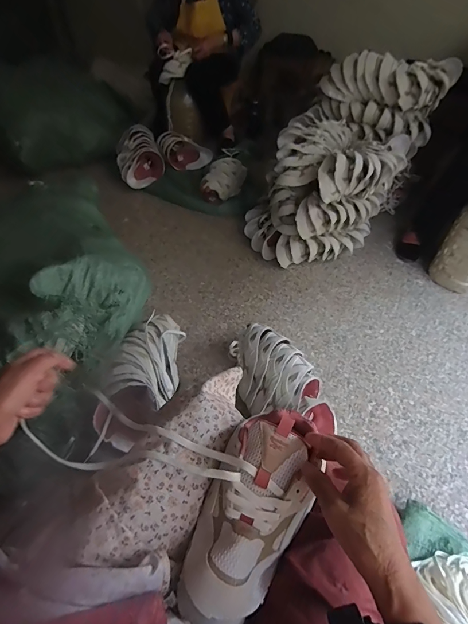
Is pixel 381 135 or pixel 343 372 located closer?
pixel 343 372

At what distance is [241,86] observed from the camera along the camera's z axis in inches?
78.22

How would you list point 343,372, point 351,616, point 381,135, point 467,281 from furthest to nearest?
point 381,135 → point 467,281 → point 343,372 → point 351,616

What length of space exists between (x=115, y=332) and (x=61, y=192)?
0.532m

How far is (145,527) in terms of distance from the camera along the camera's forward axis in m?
0.385

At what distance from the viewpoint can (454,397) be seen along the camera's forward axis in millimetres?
1008

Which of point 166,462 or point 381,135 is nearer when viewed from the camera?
point 166,462

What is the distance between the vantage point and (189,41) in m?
1.911

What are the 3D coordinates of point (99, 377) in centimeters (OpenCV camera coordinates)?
(-32.0, 15.6, 82.3)

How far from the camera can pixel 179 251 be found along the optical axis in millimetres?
1364

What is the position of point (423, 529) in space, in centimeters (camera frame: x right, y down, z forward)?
(40.9, 47.0, 74.6)

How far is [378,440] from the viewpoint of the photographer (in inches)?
35.67

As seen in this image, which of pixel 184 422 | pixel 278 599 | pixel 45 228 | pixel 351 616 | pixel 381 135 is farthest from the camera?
pixel 381 135

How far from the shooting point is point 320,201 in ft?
3.958

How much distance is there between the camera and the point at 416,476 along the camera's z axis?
853 mm

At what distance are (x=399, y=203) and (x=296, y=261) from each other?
0.724 meters

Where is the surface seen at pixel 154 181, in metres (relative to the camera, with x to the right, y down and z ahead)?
(-0.389, -0.639, 1.693)

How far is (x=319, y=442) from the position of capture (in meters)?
0.392

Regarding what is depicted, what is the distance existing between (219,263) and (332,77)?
868 mm

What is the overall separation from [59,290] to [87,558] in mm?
595

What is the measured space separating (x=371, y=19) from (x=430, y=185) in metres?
1.114

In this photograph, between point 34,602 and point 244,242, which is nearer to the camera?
point 34,602

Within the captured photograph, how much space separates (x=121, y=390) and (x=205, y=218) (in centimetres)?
95.0
